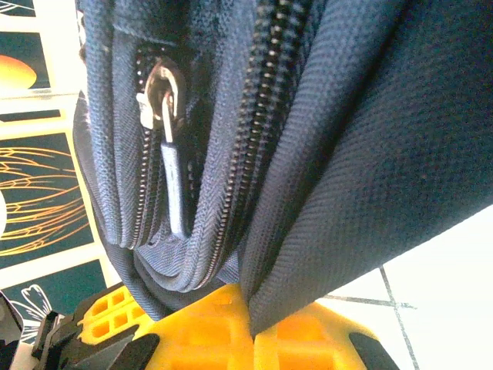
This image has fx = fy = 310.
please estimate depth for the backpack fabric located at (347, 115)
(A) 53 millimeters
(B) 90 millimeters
A
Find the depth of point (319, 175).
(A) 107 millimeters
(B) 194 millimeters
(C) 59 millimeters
C
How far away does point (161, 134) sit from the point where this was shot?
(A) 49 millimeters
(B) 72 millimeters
B
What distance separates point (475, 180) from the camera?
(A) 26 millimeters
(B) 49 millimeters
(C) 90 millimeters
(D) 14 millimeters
B
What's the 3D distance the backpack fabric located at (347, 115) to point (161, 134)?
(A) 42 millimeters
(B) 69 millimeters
A
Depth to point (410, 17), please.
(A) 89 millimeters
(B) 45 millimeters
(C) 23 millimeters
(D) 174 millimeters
B
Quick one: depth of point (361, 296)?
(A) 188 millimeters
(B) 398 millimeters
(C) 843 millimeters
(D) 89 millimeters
A
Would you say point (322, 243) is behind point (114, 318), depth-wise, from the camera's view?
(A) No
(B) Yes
A
